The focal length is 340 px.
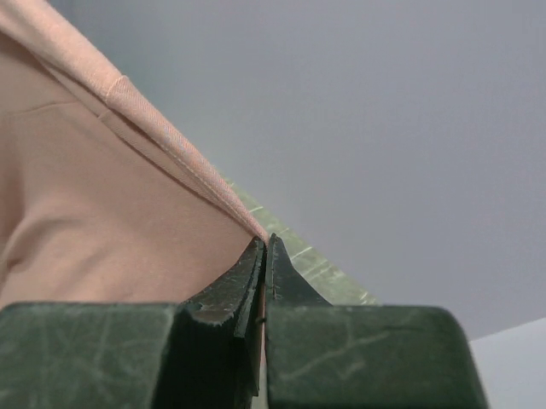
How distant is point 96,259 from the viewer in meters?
0.184

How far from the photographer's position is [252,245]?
0.130 m

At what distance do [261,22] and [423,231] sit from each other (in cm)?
44.6

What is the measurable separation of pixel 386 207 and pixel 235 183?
375mm

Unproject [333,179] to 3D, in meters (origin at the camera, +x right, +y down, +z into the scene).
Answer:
(0.103, -0.045, 0.638)

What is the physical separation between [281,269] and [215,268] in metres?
0.083

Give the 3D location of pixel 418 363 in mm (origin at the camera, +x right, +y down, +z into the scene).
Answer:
(13, 15, 30)

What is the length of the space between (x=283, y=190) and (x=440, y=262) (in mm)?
339

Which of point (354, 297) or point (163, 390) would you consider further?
point (354, 297)

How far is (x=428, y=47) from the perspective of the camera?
1.411ft

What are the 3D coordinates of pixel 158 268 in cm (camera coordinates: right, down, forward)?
(-6.6, 3.6, 18.1)

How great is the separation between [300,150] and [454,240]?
1.030 feet

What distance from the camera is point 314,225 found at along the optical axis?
0.744 metres

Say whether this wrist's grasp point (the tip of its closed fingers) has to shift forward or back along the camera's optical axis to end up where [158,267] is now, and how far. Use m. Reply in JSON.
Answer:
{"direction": "forward", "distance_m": 0.032}

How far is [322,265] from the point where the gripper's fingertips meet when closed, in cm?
63.5

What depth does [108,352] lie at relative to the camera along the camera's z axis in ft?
0.102

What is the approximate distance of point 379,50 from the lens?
1.523 ft

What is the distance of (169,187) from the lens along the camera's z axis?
0.169m

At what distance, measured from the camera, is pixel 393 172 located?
55.5cm

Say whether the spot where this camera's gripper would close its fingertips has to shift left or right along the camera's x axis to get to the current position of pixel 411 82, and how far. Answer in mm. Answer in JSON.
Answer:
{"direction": "right", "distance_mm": 188}

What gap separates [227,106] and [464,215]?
48.6 cm

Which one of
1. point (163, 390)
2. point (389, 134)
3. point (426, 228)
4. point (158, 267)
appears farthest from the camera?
point (426, 228)

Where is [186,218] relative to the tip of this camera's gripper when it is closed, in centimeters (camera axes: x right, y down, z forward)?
(-4.2, -1.0, 2.2)

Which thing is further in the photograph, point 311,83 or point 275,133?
point 275,133

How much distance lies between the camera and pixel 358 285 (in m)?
0.761

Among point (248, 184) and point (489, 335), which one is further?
point (248, 184)

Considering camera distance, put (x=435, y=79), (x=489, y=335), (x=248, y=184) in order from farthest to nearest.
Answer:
(x=248, y=184), (x=489, y=335), (x=435, y=79)
